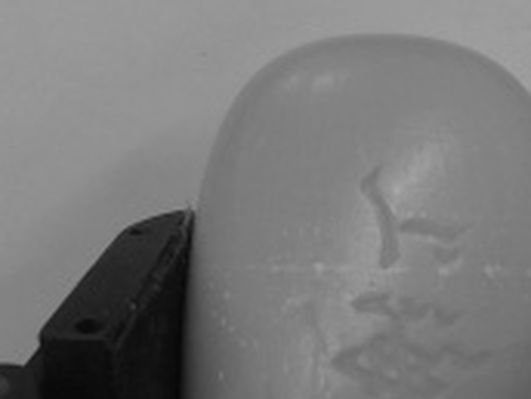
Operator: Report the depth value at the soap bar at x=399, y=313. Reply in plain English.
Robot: Along the camera's viewing axis, the soap bar at x=399, y=313 is 7.6 centimeters out.
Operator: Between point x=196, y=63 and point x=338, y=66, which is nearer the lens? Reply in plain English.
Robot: Looking at point x=338, y=66 and point x=196, y=63, what sits nearer the lens is point x=338, y=66.
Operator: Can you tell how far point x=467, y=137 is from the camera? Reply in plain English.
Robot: Point x=467, y=137 is at a depth of 8.7 centimeters.
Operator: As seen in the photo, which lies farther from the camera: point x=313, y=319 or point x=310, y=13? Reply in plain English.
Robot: Depth comparison of point x=313, y=319 and point x=310, y=13: the farther is point x=310, y=13.
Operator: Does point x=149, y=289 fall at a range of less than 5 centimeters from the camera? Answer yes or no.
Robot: no
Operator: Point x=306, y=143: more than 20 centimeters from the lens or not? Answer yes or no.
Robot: no
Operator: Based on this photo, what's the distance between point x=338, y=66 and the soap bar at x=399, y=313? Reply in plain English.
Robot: Point x=338, y=66 and the soap bar at x=399, y=313 sit about 3.8 centimeters from each other.
